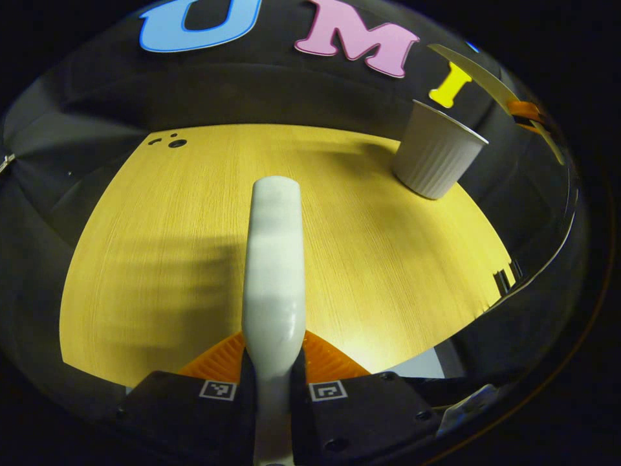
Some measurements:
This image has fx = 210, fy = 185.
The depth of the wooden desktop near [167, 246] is 25.3 cm.
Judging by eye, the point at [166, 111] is 40.3 cm from the camera.
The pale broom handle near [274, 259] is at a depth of 10.9 cm.
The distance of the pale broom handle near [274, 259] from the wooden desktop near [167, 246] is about 23.8 cm.
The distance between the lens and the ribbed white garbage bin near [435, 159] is 39.5 cm.
